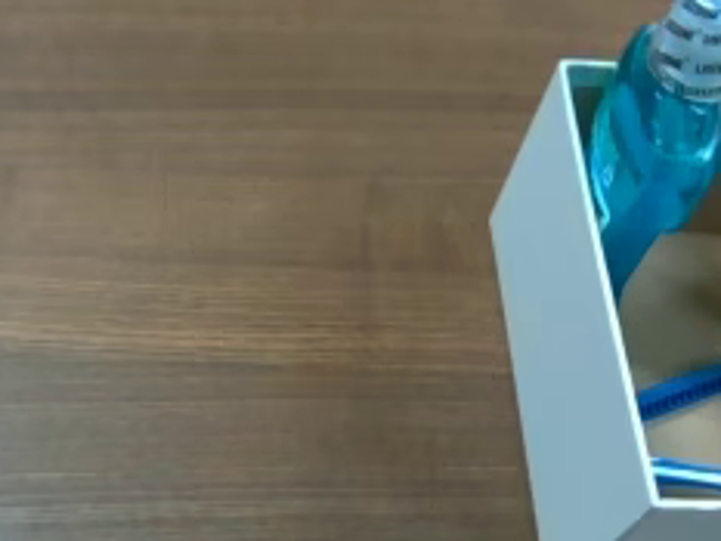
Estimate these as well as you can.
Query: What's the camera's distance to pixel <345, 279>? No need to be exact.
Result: 45cm from the camera.
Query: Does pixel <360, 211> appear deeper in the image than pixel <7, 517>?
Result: yes
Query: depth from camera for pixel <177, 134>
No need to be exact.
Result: Approximately 48cm.
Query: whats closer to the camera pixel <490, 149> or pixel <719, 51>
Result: It's pixel <719, 51>.
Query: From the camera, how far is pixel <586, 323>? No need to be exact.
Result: I'd say 35cm.
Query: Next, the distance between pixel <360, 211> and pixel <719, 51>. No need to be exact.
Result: Close to 19cm.
